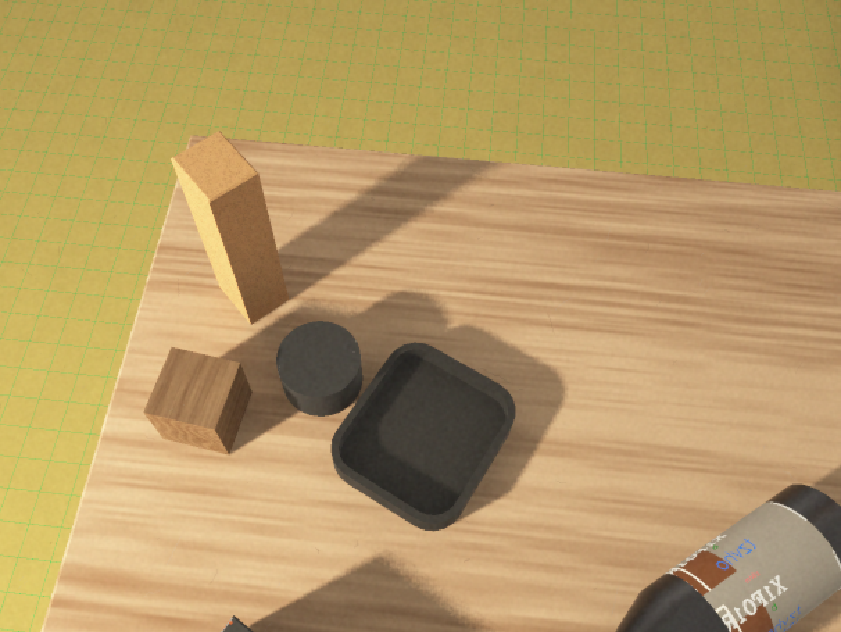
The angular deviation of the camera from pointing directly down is 29 deg.
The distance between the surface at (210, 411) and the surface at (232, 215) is 0.086 metres.
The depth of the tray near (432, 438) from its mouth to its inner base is 0.010 metres.
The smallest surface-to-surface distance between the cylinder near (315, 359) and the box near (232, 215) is 0.027 metres.
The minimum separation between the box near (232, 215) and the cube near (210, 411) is 0.035 metres.
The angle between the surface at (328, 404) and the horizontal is 90 deg.
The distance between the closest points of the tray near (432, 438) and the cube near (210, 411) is 0.047 metres.
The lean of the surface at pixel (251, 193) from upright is 0 deg.
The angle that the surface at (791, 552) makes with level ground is 4 deg.
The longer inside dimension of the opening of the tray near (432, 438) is 0.068 metres.
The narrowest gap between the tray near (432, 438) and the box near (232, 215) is 0.065 metres.
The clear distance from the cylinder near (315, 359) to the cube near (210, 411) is 0.015 metres.
